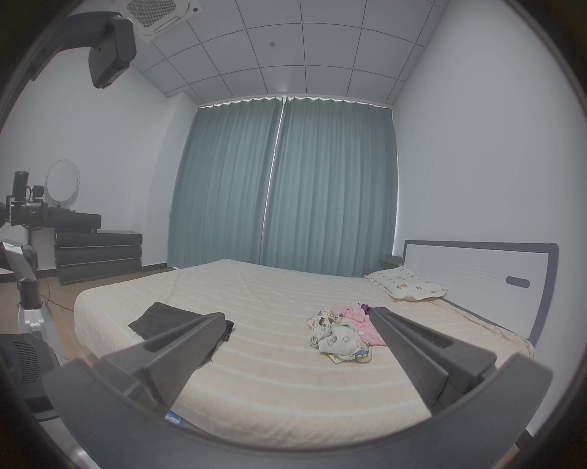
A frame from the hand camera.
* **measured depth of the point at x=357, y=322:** 535 millimetres
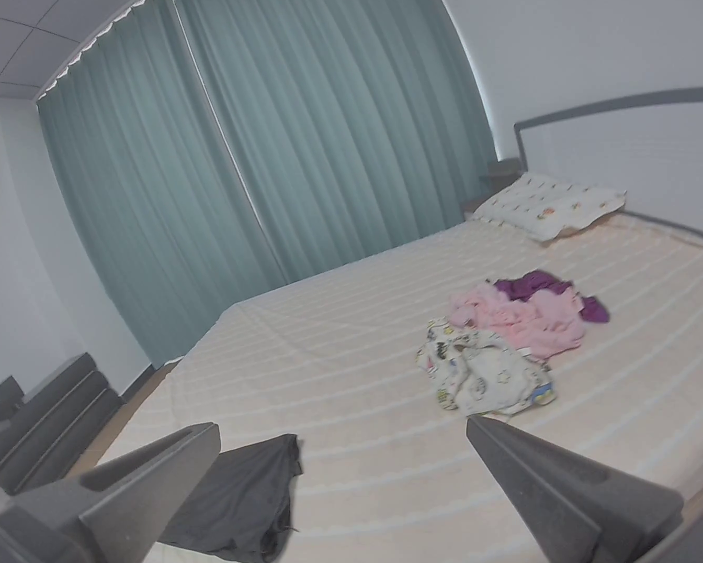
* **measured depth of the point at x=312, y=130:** 1592 millimetres
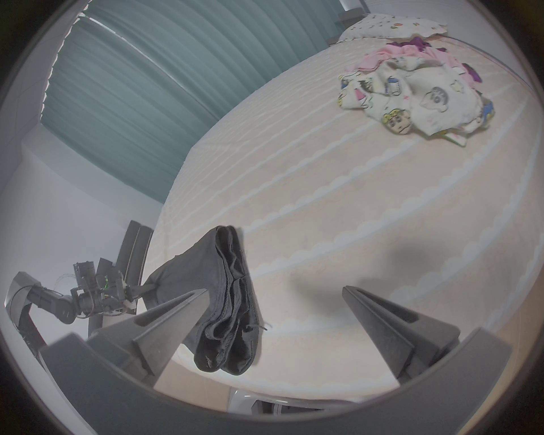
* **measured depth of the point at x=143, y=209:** 1720 millimetres
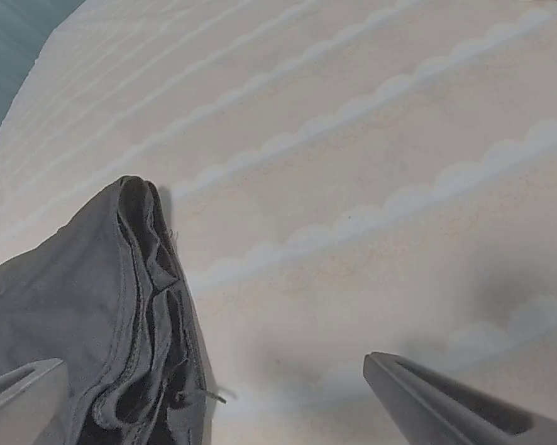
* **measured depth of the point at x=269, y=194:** 208 millimetres
